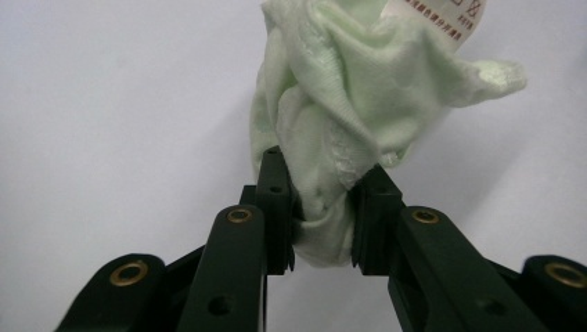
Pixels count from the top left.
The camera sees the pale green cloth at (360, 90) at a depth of 7.3cm.
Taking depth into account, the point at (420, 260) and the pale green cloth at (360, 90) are 4.1cm apart.
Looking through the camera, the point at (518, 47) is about 16.6cm away.
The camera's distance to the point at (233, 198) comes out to 15.1cm.
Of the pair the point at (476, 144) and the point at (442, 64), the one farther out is the point at (476, 144).
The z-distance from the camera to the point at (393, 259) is 8.1cm.
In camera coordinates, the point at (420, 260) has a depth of 6.4cm.
